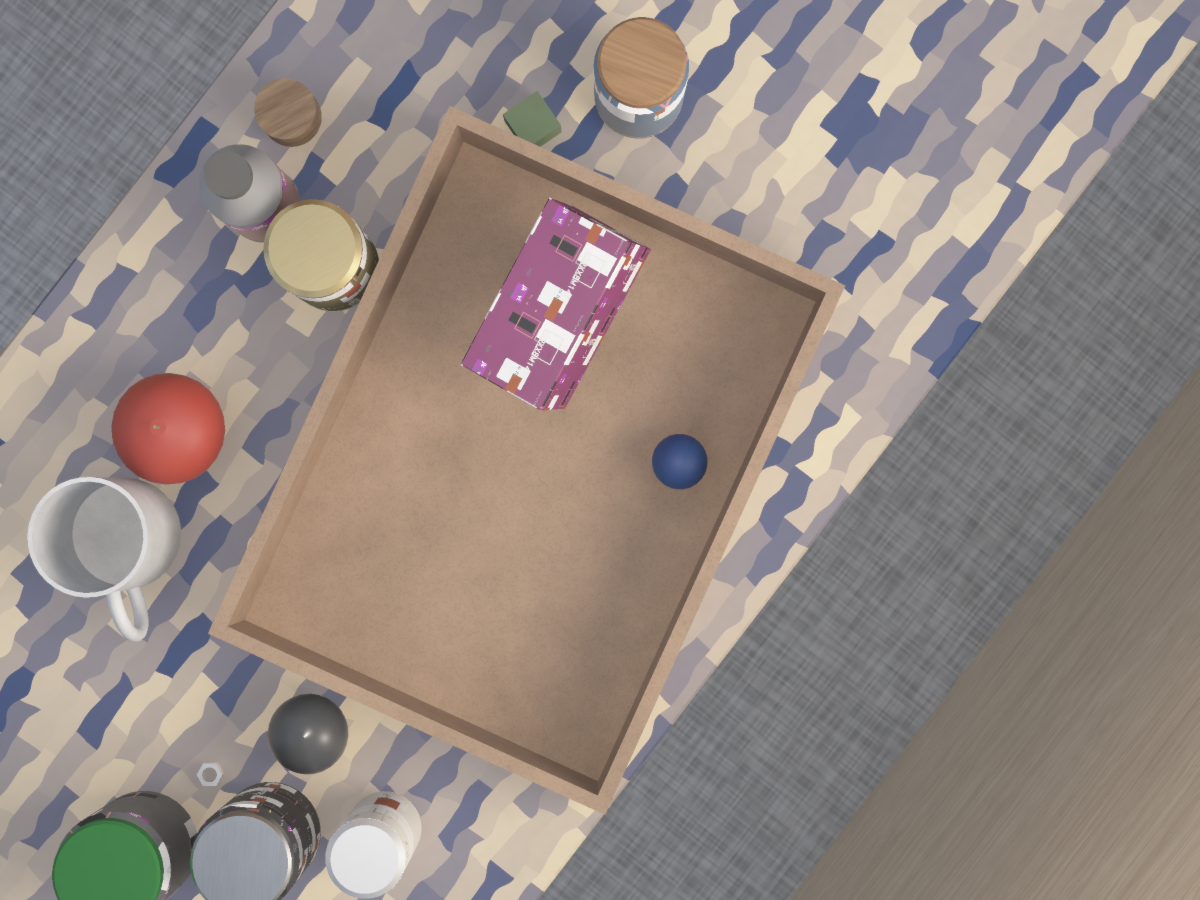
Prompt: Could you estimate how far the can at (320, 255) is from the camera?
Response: ~1.42 m

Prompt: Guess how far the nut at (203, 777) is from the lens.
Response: ~1.53 m

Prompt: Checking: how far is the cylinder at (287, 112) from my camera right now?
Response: ~1.51 m

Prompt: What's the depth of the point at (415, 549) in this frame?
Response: ~1.54 m

